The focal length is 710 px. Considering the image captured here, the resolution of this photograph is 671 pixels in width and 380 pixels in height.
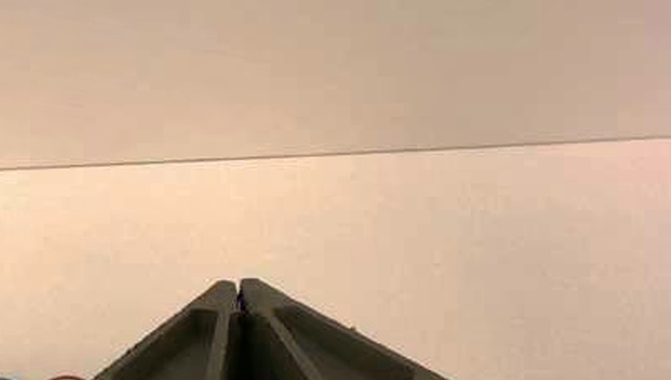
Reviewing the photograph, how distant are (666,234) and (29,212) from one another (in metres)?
0.568

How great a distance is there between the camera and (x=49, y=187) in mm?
721

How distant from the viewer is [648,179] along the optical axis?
0.640m

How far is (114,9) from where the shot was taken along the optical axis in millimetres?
622

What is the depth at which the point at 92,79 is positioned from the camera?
672 millimetres

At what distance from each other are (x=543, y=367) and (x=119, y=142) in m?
0.453

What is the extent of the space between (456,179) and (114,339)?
33.0cm

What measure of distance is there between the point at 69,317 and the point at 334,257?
0.230m

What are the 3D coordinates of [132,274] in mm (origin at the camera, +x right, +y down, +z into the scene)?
(-179, 75, 608)

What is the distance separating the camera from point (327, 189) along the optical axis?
26.46 inches

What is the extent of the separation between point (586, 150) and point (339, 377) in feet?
2.047

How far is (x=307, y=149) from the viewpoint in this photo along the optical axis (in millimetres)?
710

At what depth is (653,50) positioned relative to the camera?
2.047 ft

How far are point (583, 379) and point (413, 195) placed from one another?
0.216 metres

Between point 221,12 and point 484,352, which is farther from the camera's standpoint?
point 221,12

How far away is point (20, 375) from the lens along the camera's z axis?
1.731ft

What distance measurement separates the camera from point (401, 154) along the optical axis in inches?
27.56

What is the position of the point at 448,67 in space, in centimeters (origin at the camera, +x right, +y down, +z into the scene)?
(9.3, -10.6, 64.3)

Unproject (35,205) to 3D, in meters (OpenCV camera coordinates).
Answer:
(-0.312, 0.017, 0.698)

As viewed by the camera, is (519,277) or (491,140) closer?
(519,277)

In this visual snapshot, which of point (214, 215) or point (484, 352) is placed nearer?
point (484, 352)
